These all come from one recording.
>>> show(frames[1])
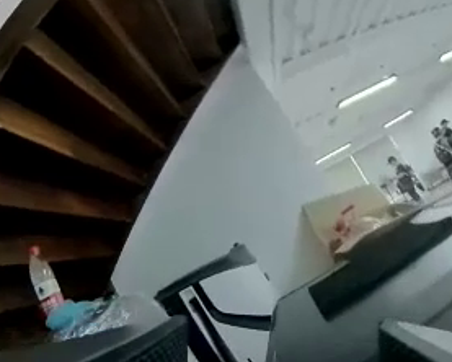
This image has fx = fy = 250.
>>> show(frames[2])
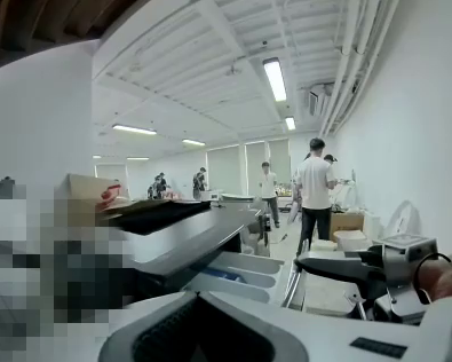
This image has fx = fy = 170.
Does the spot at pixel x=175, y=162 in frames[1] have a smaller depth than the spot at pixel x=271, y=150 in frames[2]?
Yes.
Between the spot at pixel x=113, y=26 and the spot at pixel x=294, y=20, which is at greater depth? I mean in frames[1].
The spot at pixel x=294, y=20.
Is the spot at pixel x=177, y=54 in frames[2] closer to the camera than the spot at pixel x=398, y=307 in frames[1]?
No.
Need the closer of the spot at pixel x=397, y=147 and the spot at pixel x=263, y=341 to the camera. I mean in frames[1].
The spot at pixel x=263, y=341.
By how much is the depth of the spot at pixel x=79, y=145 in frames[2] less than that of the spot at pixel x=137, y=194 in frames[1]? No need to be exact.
2 feet.
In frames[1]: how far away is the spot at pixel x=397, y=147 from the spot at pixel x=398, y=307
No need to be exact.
23 feet.
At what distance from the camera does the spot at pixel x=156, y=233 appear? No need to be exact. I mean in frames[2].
1 foot.
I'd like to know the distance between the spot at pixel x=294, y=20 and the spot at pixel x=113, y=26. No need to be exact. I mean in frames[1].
6 feet.
